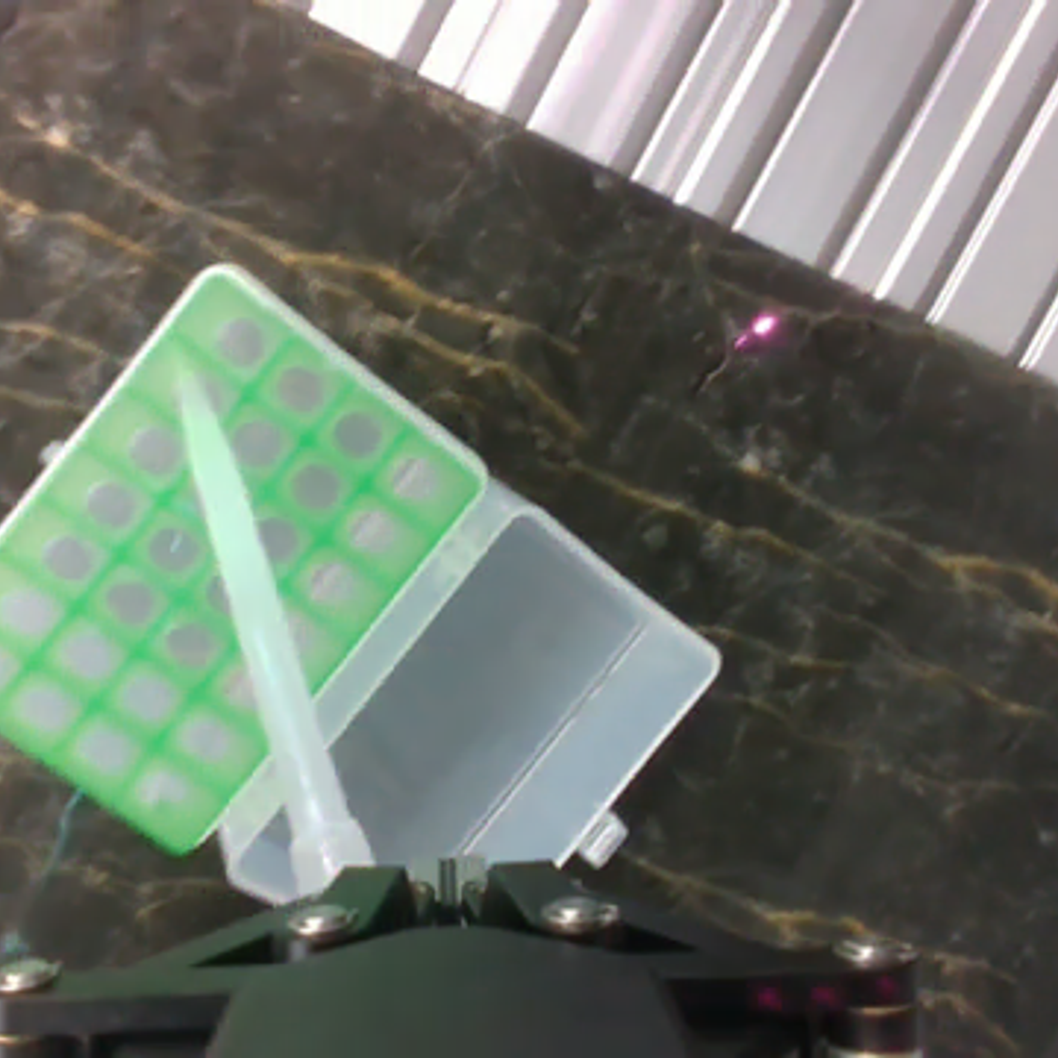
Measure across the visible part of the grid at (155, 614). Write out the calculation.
Physical span ≈ 12.5 cm
Endpoints: (40, 759), (355, 364)
Span in pixels = √((355 − 40)² + (759 − 364)²) = 505 px
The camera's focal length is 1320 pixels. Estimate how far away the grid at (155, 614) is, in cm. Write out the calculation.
Depth = focal length × physical span / span in pixels = 1320 × 12.5 / 505 = 32.7 cm
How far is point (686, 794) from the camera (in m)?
0.485
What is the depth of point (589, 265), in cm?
45.5
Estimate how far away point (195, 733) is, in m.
0.333
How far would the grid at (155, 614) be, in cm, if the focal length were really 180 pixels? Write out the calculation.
Depth = focal length × physical span / span in pixels = 180 × 12.5 / 505 = 4.5 cm
